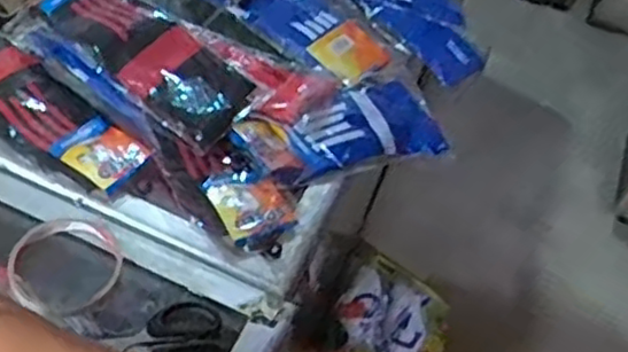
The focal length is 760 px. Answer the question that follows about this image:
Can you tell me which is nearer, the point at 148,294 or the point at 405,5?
the point at 148,294

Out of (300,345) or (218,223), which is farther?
(300,345)

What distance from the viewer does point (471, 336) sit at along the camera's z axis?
7.251 feet

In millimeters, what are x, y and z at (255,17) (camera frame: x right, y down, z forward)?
(-65, -176, 837)

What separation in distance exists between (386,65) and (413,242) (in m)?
1.314

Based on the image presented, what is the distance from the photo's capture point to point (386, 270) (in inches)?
68.03

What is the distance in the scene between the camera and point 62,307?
55.8 cm

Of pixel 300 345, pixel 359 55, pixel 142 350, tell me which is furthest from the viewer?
pixel 300 345

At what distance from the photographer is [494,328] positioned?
219.9 cm

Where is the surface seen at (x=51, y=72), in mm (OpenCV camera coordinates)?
(-257, -101, 717)

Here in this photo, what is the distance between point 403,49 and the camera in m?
0.852

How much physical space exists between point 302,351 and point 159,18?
84.2 cm

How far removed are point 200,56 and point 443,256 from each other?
1.526 meters

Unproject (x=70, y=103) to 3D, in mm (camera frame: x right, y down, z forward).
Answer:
(-231, -69, 701)

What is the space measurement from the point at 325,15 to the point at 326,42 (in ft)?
0.148

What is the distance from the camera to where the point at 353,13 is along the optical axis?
87.2 cm

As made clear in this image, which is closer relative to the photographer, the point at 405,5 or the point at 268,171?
the point at 268,171

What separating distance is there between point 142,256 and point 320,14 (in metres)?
0.380

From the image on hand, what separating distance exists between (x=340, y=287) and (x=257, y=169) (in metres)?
0.952

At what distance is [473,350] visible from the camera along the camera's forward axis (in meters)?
2.230

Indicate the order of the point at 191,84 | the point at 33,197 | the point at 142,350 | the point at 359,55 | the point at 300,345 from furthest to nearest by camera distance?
1. the point at 300,345
2. the point at 359,55
3. the point at 191,84
4. the point at 33,197
5. the point at 142,350

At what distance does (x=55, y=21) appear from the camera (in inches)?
27.49

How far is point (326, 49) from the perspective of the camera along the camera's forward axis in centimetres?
80.9
